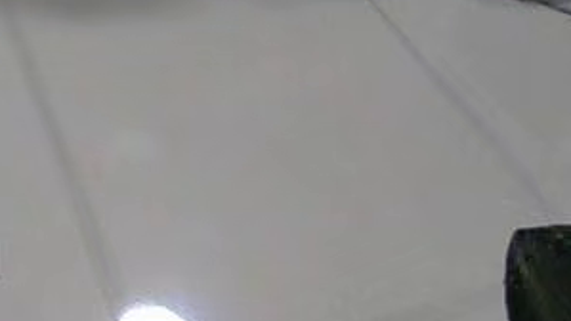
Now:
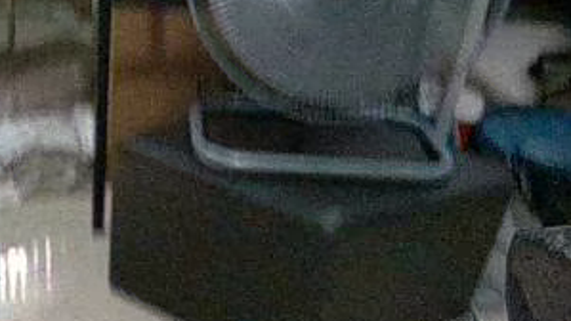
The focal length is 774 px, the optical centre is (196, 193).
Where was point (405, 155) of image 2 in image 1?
out of view
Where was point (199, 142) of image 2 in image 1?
out of view
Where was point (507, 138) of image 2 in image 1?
out of view
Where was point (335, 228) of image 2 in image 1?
out of view
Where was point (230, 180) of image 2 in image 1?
out of view
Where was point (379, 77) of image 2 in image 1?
out of view
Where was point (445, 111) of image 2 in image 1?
out of view
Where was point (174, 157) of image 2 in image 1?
out of view
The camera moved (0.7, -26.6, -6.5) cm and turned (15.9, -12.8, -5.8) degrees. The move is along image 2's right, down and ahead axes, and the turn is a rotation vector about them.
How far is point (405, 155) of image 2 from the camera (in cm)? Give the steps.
Match in image 1: out of view, so can't triangulate
Estimated depth ≈ 110.0 cm
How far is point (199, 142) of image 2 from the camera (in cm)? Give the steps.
Match in image 1: out of view, so can't triangulate
Estimated depth ≈ 106.8 cm
